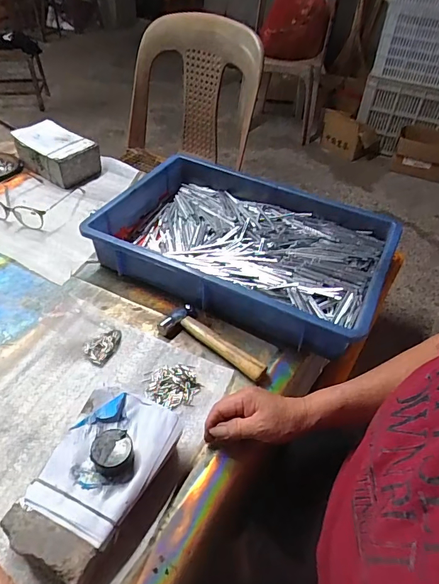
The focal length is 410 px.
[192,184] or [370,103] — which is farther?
[370,103]

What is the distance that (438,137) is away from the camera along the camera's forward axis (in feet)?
5.322

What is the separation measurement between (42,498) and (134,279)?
0.335 meters

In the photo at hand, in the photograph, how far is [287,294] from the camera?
573 millimetres

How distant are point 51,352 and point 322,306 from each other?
366 millimetres

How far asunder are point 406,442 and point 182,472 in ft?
0.784

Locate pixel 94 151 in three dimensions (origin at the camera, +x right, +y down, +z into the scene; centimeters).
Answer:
(-24.4, -27.5, 80.1)

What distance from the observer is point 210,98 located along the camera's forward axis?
1040 millimetres

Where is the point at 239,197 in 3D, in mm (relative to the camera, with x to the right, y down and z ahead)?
(37, -172, 748)

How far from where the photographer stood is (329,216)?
68.0cm

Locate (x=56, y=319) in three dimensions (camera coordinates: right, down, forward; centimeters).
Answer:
(-20.7, 3.5, 52.6)

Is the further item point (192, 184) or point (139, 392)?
point (192, 184)

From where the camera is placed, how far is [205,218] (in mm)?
708

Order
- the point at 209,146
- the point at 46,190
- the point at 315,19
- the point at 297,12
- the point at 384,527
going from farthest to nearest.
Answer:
the point at 315,19 > the point at 297,12 > the point at 209,146 > the point at 46,190 > the point at 384,527

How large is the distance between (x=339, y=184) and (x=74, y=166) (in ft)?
3.926

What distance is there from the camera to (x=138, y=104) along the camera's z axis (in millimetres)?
1149

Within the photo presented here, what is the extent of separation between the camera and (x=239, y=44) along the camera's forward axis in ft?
3.027

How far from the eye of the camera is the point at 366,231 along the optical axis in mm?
663

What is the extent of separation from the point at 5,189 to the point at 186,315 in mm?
475

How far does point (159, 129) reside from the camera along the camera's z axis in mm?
2176

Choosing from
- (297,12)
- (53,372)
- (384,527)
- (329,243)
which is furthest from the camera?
(297,12)

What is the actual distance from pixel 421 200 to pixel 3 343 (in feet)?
5.158

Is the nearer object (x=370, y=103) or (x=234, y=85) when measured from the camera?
(x=370, y=103)
